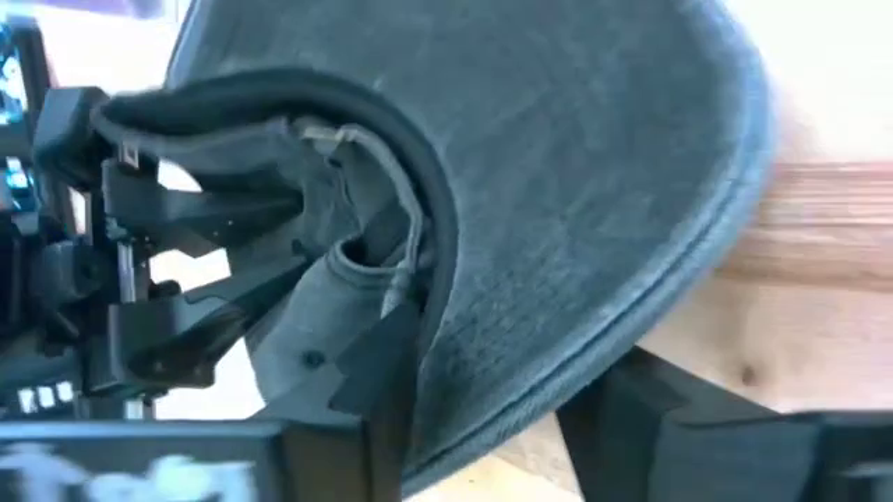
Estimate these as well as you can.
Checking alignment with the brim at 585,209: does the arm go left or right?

Right.

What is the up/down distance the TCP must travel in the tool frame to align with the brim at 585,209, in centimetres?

Up: 3.1 centimetres.

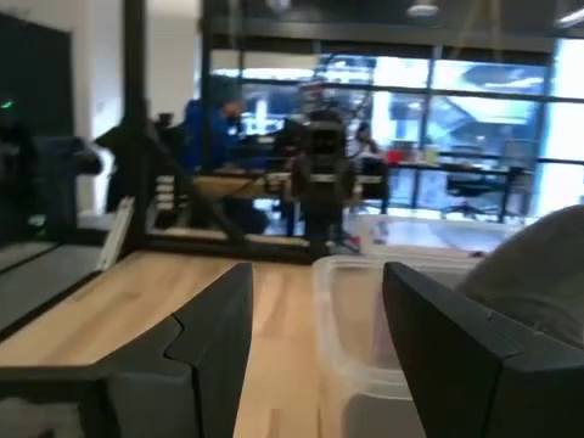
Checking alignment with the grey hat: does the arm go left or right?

Right.

